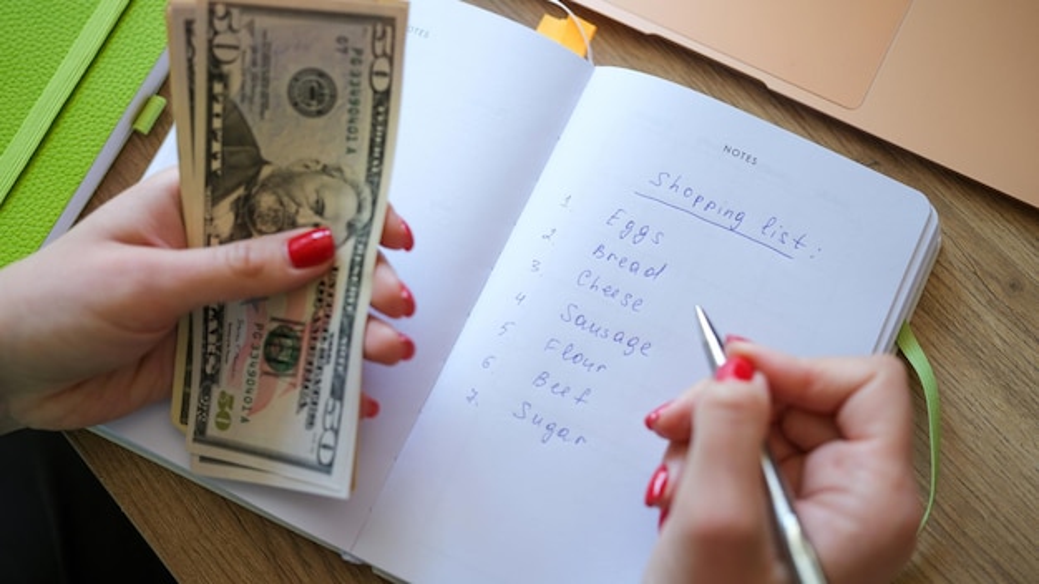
<question>Guess how far the green ribbon bookmark is from the lens. Measure in millimetres. No need to be exact. Just the number.</question>
<answer>519</answer>
<question>what is distance of the spot at pixel (716, 45) to the camera
Measure in millimetres. No need to be exact. Just the number.</question>
<answer>555</answer>
<question>please estimate depth for the spot at pixel (97, 73)
Measure in millimetres. No need to be exact. Just the number.</question>
<answer>545</answer>
<question>What's the camera's distance to the spot at pixel (995, 274)? Measure in millimetres. No need to be exact. Just the number.</question>
<answer>541</answer>
<question>Please give distance of the spot at pixel (716, 45) from the green ribbon bookmark at (931, 405). Measure in millimetres. No need to be exact. Just the number.</question>
<answer>163</answer>
<question>If I'm looking through this camera, how far away is the spot at pixel (291, 397)? Measure in millimetres. No need to be exact. Just the number.</question>
<answer>494</answer>
